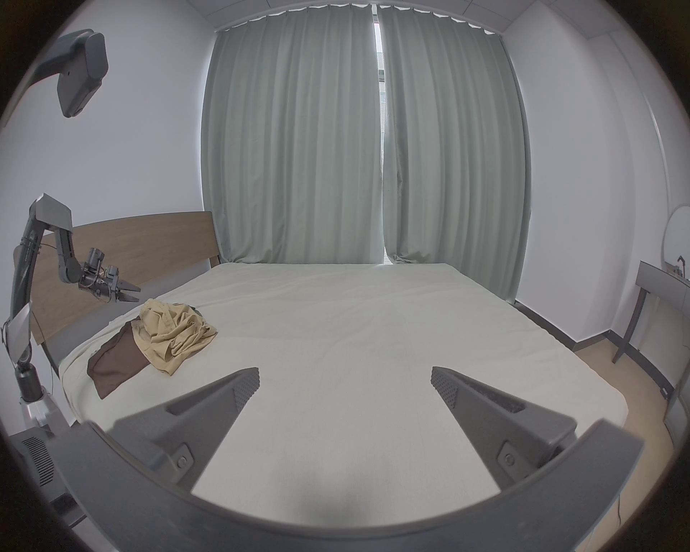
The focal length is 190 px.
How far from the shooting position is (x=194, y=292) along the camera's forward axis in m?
0.873

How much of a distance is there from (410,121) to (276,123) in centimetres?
98.7

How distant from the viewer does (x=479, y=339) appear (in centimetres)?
50.6

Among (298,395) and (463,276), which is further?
(463,276)

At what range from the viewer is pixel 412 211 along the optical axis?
1.287 m

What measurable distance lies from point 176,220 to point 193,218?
0.175 meters

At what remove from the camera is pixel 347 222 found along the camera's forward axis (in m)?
1.381

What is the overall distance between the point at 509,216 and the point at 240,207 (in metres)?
2.261

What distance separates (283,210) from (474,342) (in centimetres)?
147.8

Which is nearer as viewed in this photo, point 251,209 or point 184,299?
point 184,299

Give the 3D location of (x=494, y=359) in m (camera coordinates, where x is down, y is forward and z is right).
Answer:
(0.235, 0.412, 0.426)

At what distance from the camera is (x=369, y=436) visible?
27.1 cm

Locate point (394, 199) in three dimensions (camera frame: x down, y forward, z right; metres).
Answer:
(-0.569, 1.288, 0.366)

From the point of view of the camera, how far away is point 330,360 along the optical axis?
1.536ft

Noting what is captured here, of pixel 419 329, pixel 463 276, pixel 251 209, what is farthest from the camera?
pixel 251 209

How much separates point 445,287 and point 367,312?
52.4cm

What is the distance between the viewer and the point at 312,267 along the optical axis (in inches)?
53.11

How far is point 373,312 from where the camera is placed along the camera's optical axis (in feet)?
2.345

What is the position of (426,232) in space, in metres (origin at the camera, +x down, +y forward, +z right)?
(-0.339, 1.345, 0.631)

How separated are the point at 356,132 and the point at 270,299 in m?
1.273

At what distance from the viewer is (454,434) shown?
0.247 meters

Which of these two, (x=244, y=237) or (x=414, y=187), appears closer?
(x=414, y=187)

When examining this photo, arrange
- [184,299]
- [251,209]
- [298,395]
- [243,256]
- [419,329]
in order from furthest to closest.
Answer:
1. [243,256]
2. [251,209]
3. [184,299]
4. [419,329]
5. [298,395]
